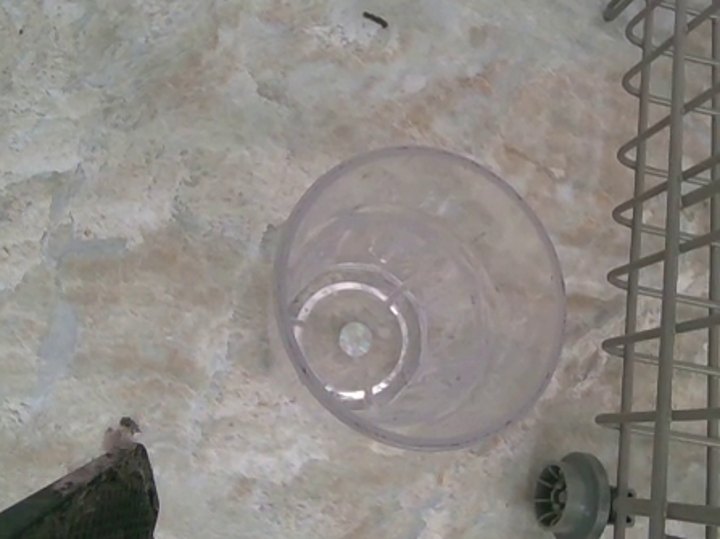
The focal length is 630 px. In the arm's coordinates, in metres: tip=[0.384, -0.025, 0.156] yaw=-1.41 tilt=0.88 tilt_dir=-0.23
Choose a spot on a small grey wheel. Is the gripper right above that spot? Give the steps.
Small grey wheel: pixel (572, 488)
Going straight down, the gripper lands at: (284, 470)
Error right in the picture ≈ 0.100 m
Error up in the picture ≈ -0.006 m
Picture right, in the arm's axes = (cos(yaw), sin(yaw)) = (cos(-1.41), sin(-1.41)) = (0.160, -0.987)
Picture up, in the arm's axes = (-sin(yaw), cos(yaw)) = (0.987, 0.160)
Move = error right × picture right + error up × picture up = 0.100 × (0.160, -0.987) + (-0.006) × (0.987, 0.160) = (0.010, -0.100) m
New position = tip + move = (0.384, -0.025) + (0.010, -0.100) = (0.394, -0.125) m
Length of the move = √(0.010² + (-0.100)²) = 0.100 m
Lined up (within 0.02 m)? 0.100 ≥ 0.02, so no
